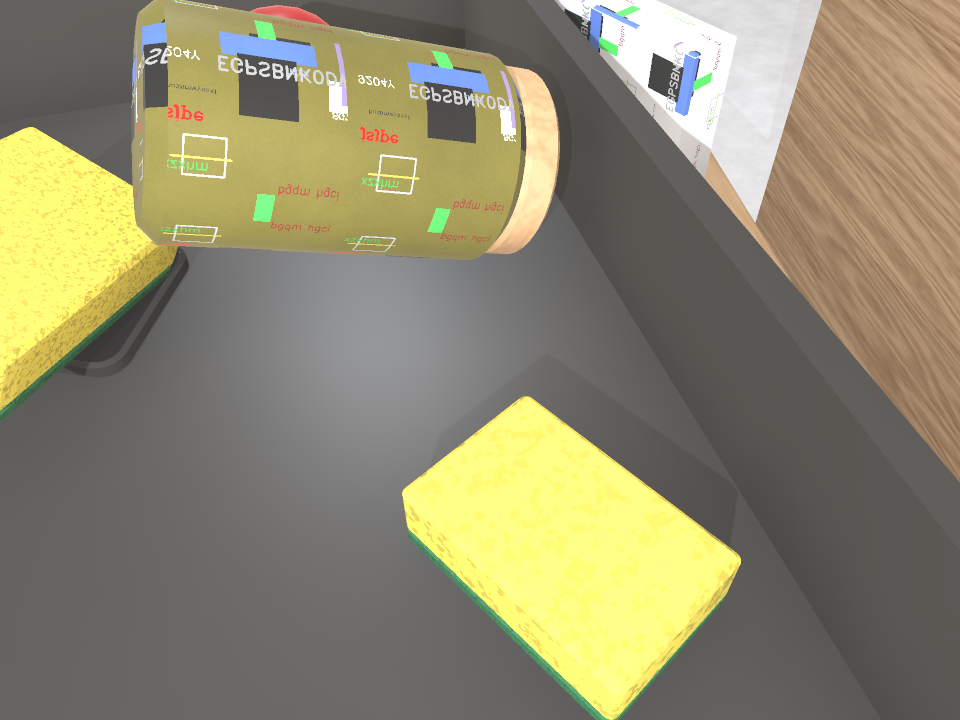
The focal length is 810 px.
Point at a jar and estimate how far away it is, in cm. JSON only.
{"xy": [332, 139], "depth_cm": 26.9}
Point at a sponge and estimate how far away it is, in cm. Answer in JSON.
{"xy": [569, 554], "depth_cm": 23.0}
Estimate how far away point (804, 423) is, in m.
0.229
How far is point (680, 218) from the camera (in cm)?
27.2
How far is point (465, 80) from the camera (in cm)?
29.4
